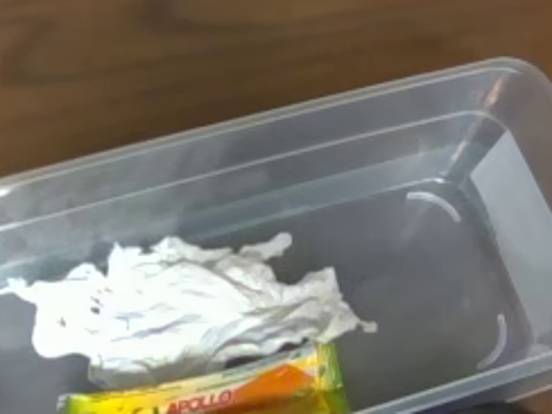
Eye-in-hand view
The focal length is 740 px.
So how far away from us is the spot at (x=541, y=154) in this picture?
Its depth is about 34.0 centimetres.
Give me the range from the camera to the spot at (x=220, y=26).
The spot at (x=220, y=26) sits about 46.1 centimetres away.
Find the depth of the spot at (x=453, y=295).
Looks like 39.4 centimetres.
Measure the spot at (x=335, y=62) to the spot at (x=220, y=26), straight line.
Somewhere around 7.5 centimetres.
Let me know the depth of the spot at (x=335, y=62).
45.6 centimetres from the camera.
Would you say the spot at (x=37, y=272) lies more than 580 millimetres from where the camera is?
No
